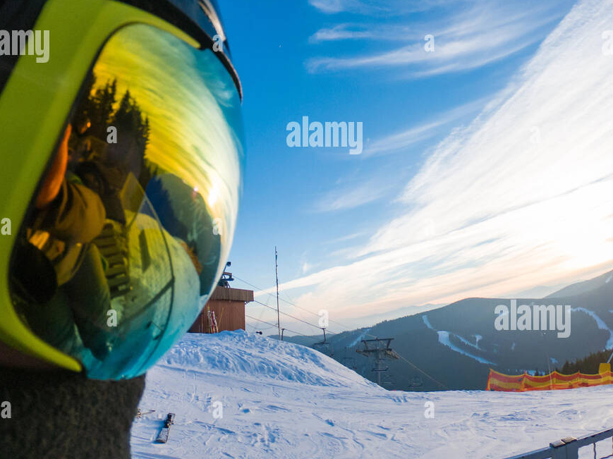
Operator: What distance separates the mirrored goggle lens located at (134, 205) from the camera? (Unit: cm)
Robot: 19.8 centimetres
